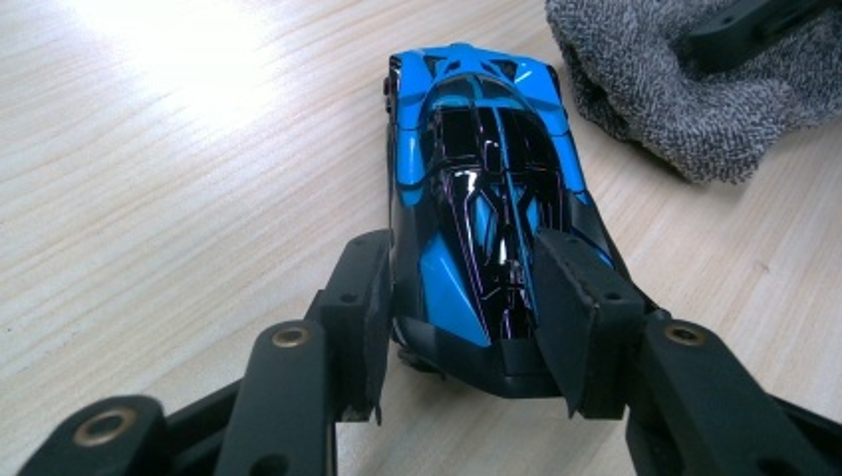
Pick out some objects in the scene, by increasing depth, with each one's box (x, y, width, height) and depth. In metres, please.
1. black plastic object: [534, 230, 113, 188]; 0.082 m
2. black plastic object: [395, 315, 165, 84]; 0.104 m
3. black plastic object: [564, 190, 68, 92]; 0.126 m
4. gray cloth: [546, 0, 296, 182]; 0.162 m

